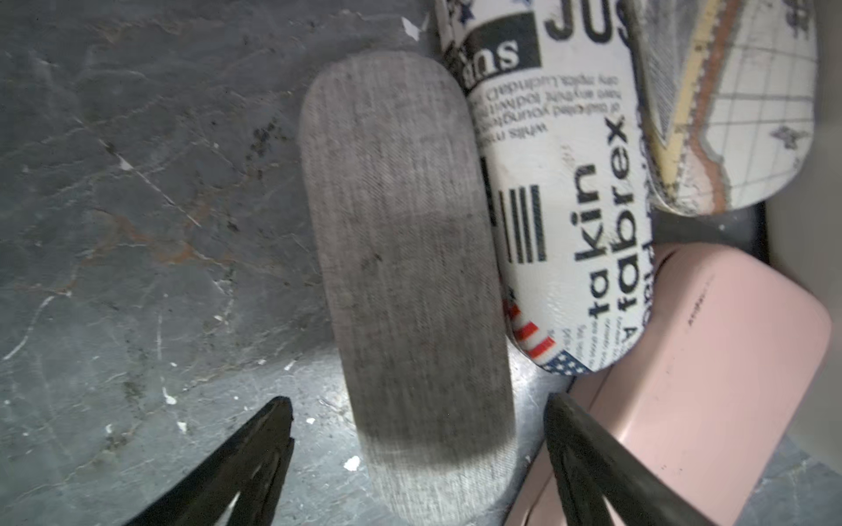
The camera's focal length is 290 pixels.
**To slide the pink case at (706,364) to the nearest side edge of the photo, which way should it move, right or left?
1: left
2: right**
2

**Is the pink case at (706,364) more or less of a hazard to an arm working on the left side of the view than to one on the right?
1: more
2: less**
2

